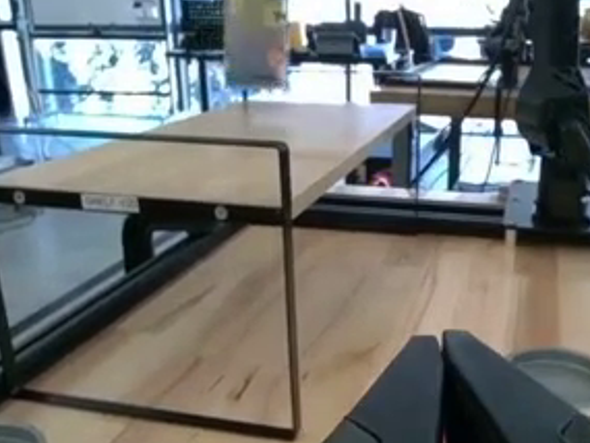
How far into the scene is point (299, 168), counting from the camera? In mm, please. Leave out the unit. 451
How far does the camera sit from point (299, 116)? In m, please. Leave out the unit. 0.654
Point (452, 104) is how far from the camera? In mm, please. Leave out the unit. 2287
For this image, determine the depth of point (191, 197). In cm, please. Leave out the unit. 38.8
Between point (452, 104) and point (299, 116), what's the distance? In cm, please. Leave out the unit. 174.6
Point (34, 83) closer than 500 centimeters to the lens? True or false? True.
